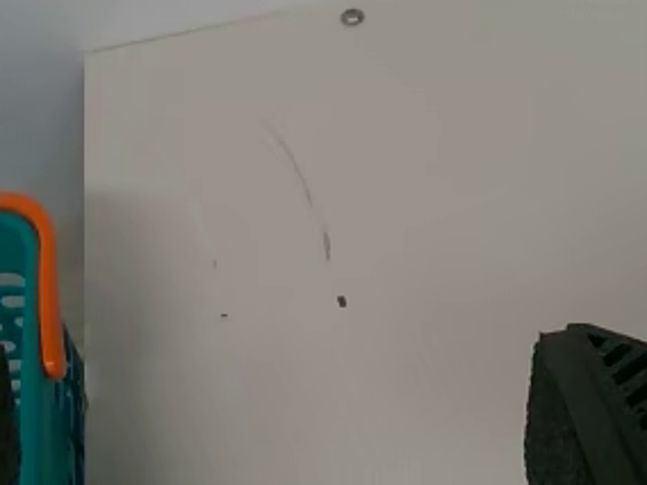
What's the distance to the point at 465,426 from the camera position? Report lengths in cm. roughly 38.4 centimetres
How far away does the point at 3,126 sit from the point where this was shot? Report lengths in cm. roughly 60.5 centimetres
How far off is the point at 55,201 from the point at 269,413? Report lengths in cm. roughly 33.4 centimetres
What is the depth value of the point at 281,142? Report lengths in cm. roughly 49.9 centimetres
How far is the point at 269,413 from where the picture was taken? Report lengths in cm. roughly 40.1 centimetres
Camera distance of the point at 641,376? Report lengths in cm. roughly 10.5 centimetres
